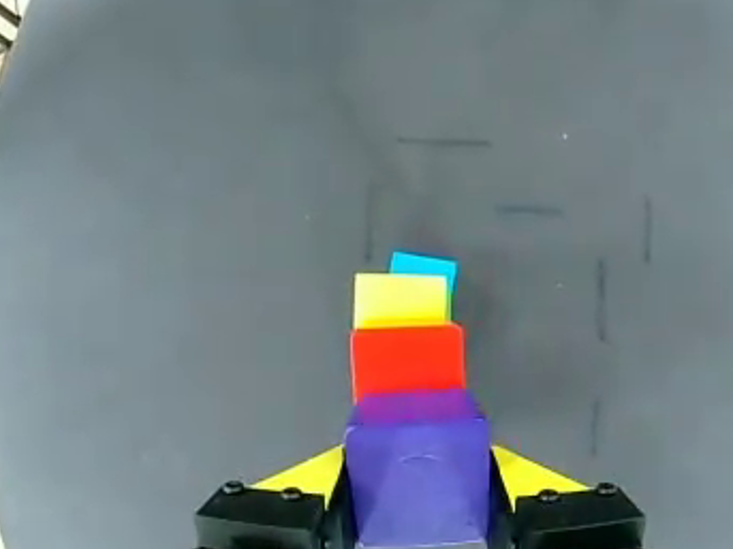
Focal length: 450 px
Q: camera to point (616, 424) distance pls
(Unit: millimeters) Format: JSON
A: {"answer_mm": 223}
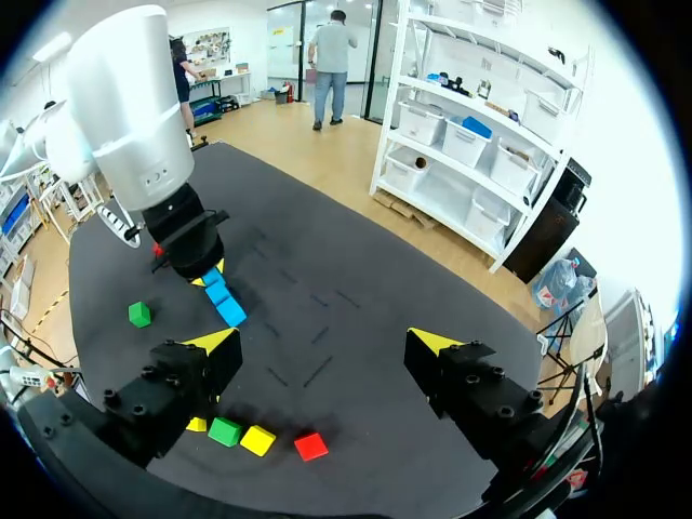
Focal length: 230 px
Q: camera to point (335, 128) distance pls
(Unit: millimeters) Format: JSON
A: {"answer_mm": 2655}
